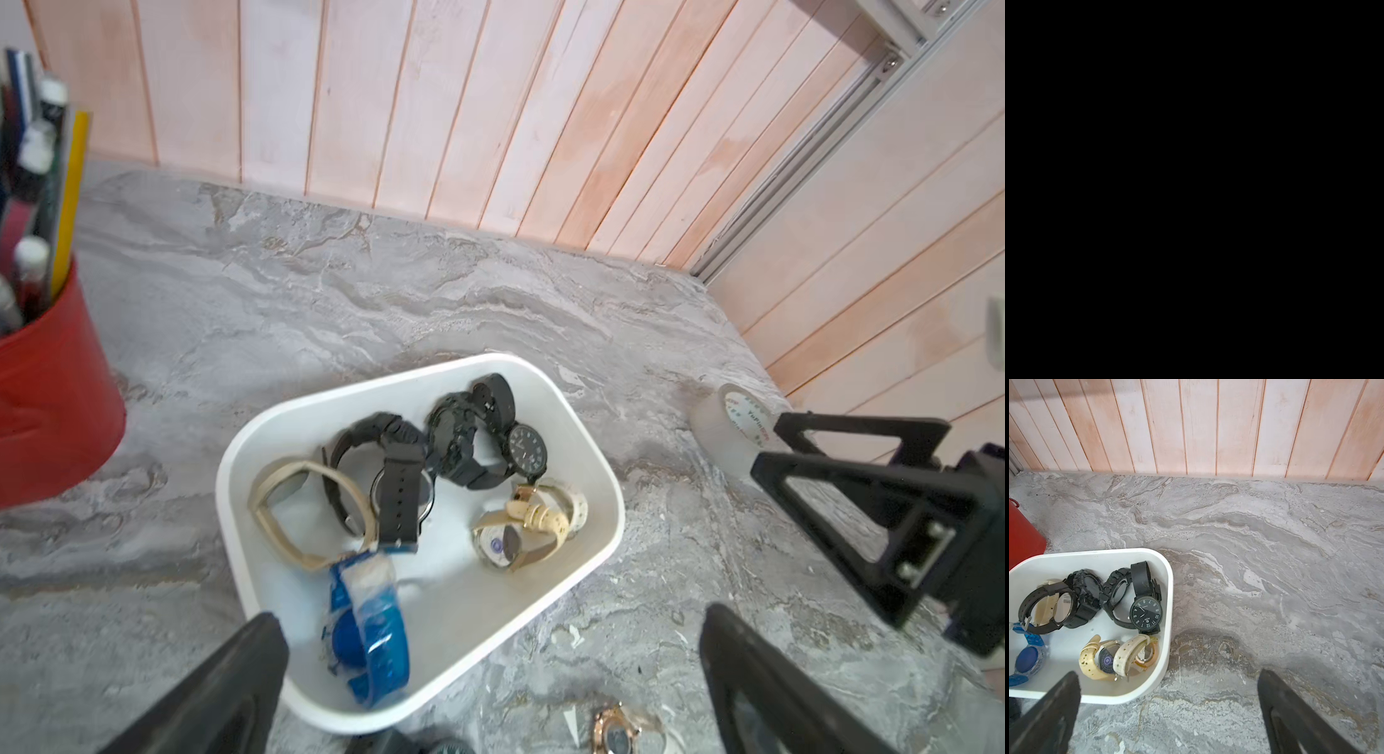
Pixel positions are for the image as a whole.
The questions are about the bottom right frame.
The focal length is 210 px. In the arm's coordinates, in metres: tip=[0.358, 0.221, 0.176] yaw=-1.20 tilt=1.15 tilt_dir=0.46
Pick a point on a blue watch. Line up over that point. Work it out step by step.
Blue watch: at (1026, 658)
Going straight down, the gripper lands at: (1202, 719)
Error right in the image ≈ -0.217 m
Error up in the image ≈ 0.059 m
Image right, in the arm's axes = (cos(yaw), sin(yaw)) = (cos(-1.20), sin(-1.20)) = (0.362, -0.932)
Image up, in the arm's axes = (-sin(yaw), cos(yaw)) = (0.932, 0.362)
Move = error right * image right + error up * image up = -0.217 * (0.362, -0.932) + 0.059 * (0.932, 0.362) = (-0.024, 0.224) m
New position = tip + move = (0.358, 0.221) + (-0.024, 0.224) = (0.334, 0.445) m
Length of the move = sqrt((-0.024)^2 + 0.224^2) = 0.225 m
Lined up before the move (within 0.02 m)? 0.225 >= 0.02, so no
